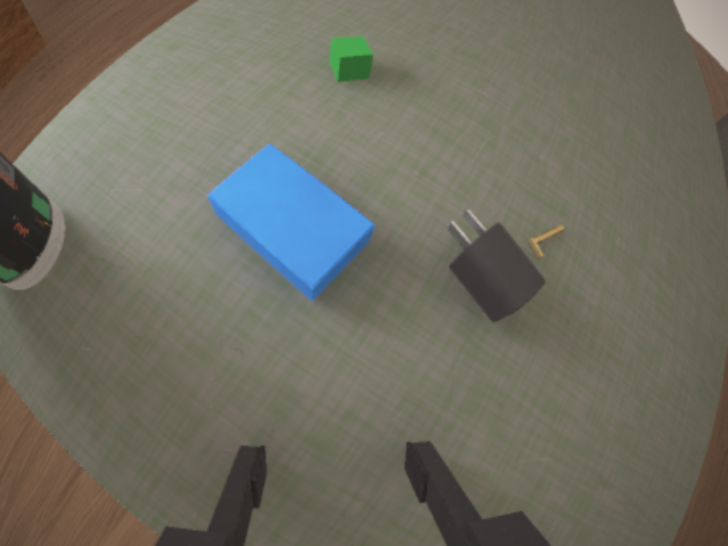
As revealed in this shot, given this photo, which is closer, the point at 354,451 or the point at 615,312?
the point at 354,451

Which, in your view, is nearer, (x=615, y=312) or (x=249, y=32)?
(x=615, y=312)

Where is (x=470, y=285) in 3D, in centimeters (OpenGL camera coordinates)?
(5.6, -0.6, -19.2)

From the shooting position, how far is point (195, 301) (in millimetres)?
183

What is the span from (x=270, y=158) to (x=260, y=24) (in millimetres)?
171

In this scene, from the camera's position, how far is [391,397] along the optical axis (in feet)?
0.597

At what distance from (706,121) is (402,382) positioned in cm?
57.3

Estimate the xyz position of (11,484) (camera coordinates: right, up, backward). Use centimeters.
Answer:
(-95.5, -58.9, -58.5)

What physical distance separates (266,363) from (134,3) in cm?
200.0

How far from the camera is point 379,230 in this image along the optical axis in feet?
0.694

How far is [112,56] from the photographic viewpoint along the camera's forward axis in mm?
1102

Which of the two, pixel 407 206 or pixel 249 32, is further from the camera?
pixel 249 32

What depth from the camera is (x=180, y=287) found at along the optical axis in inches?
7.26

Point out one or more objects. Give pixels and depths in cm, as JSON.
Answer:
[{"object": "hex key", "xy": [544, 237], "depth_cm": 22.2}, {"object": "block", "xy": [292, 220], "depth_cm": 18.1}, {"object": "charger", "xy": [494, 269], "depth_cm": 17.5}]

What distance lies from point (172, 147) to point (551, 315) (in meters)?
0.261

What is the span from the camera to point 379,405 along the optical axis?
0.180 meters

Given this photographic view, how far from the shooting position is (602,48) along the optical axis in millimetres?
343

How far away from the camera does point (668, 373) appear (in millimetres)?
211
